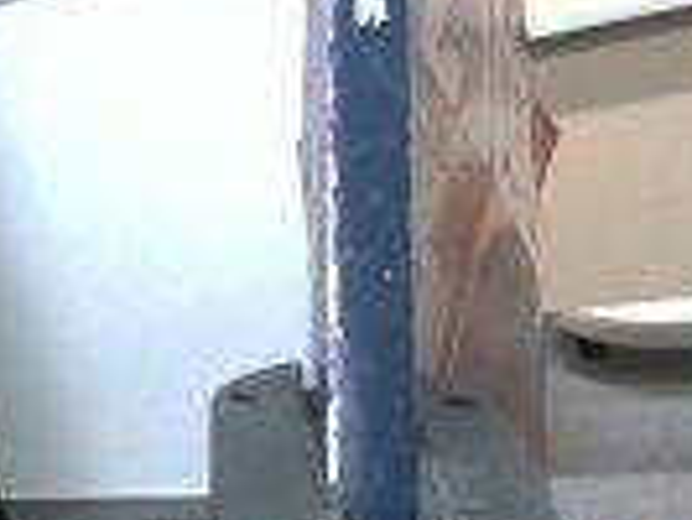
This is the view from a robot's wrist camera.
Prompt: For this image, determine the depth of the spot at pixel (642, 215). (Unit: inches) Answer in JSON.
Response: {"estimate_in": 57.0}

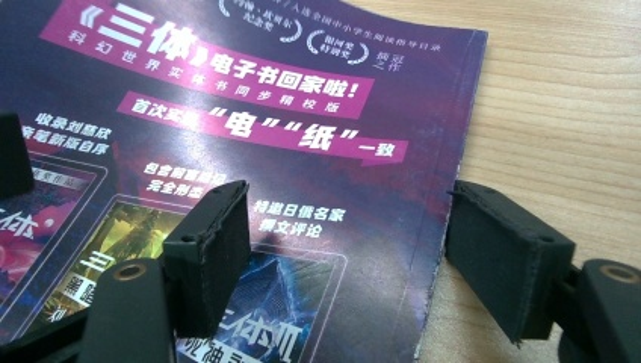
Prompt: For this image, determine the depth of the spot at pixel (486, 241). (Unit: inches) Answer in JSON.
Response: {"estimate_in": 2.9}

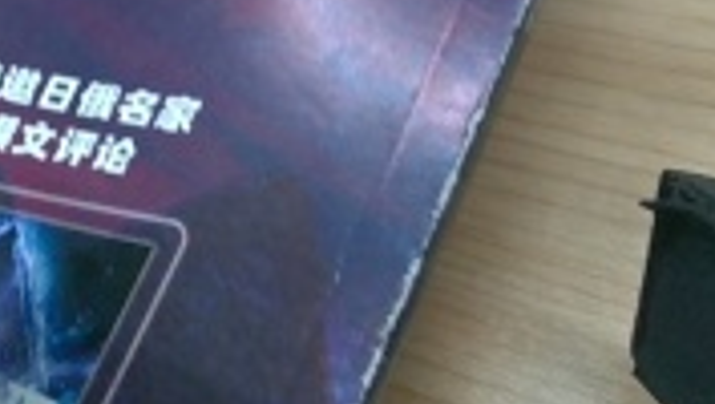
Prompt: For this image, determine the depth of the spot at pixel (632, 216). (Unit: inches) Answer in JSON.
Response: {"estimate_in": 5.3}

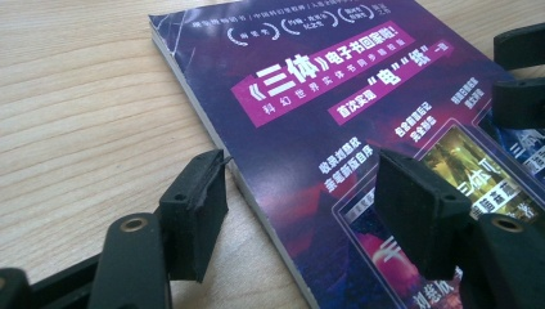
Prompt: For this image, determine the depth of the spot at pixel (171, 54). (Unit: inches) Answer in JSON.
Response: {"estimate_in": 5.1}

